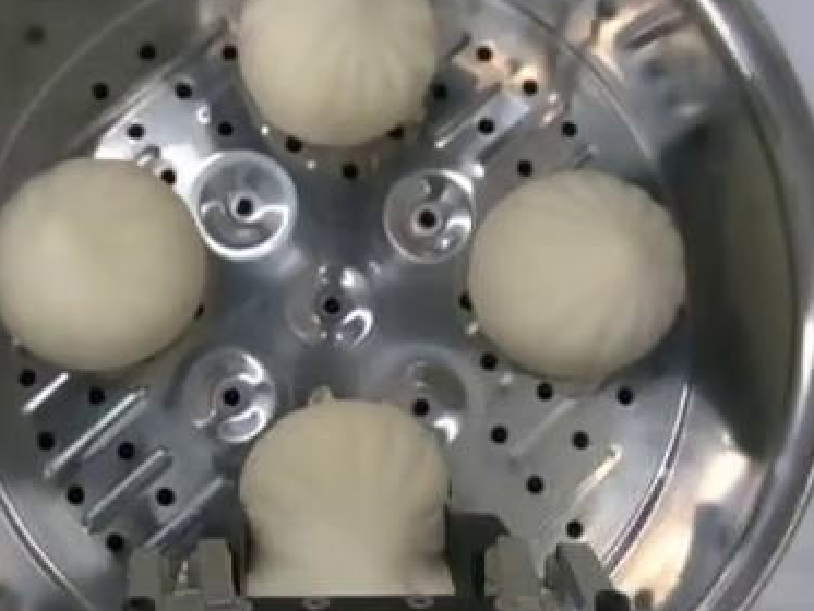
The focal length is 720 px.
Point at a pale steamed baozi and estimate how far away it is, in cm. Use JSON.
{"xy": [339, 31], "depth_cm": 24.1}
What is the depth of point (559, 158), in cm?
27.0
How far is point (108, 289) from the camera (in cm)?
22.9
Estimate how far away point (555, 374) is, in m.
0.250
